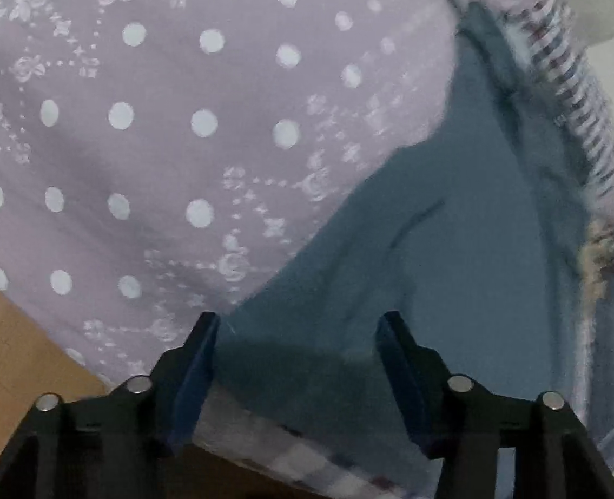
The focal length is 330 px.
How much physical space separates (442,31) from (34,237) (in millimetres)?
276

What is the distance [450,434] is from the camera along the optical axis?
60 mm

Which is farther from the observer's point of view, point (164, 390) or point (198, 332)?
point (198, 332)

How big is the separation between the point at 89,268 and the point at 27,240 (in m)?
0.025

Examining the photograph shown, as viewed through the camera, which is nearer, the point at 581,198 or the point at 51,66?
the point at 51,66

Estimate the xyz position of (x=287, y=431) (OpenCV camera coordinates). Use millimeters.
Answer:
(-8, 79, 129)

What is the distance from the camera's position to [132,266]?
0.320ft

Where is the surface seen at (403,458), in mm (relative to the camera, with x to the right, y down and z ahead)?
(56, 120, 158)

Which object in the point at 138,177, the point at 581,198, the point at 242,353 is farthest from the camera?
the point at 581,198

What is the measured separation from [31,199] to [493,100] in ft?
1.038

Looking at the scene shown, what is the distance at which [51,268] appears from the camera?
0.085m

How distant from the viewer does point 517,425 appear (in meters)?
0.058

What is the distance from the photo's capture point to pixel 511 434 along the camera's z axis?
0.057 meters

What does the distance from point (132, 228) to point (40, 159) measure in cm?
4.0

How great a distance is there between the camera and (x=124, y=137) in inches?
3.41

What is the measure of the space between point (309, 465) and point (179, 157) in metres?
0.147

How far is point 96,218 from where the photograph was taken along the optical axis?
3.53 inches

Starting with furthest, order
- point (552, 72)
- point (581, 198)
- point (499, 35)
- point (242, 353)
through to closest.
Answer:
1. point (552, 72)
2. point (581, 198)
3. point (499, 35)
4. point (242, 353)

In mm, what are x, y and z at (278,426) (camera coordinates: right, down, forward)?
(-11, 76, 128)

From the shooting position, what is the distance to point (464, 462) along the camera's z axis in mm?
49

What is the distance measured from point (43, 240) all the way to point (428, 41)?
9.09 inches

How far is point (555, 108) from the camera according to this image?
421mm
